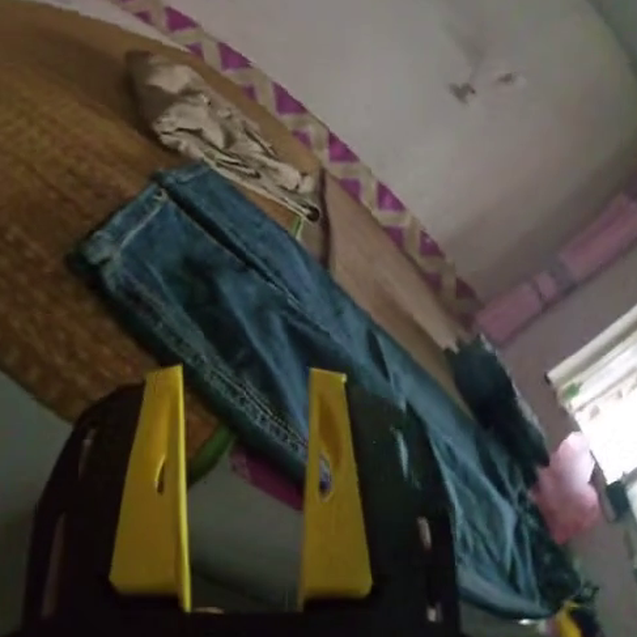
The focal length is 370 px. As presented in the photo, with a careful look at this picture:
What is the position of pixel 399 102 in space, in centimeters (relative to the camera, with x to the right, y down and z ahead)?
(56.6, -140.8, 221.6)

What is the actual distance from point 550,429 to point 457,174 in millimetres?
1765

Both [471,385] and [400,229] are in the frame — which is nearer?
[471,385]

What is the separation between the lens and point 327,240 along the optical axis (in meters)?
1.12

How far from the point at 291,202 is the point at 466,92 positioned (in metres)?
2.10

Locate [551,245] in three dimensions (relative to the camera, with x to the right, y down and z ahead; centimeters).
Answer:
(185.8, -61.4, 265.3)

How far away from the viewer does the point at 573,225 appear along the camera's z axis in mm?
2551

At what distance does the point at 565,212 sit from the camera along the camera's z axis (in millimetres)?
2509

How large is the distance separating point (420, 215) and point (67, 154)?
253.5 centimetres

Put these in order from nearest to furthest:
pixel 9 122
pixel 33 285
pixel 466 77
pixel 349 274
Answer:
1. pixel 33 285
2. pixel 9 122
3. pixel 349 274
4. pixel 466 77

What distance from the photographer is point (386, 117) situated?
2.27 m

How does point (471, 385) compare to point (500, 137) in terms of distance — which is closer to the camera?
point (471, 385)

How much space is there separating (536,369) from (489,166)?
4.644 ft

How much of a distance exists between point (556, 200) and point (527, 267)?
575mm

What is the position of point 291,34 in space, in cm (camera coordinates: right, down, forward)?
(-9.6, -180.0, 198.0)

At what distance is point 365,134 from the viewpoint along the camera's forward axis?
7.658 feet

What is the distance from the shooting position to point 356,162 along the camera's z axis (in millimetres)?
2436

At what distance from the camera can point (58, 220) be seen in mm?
303

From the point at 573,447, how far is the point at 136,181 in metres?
1.95

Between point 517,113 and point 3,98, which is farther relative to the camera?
point 517,113

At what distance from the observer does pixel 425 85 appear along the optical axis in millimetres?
2145

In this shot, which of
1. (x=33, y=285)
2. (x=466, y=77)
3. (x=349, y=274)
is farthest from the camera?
(x=466, y=77)

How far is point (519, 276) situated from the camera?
2.80 metres
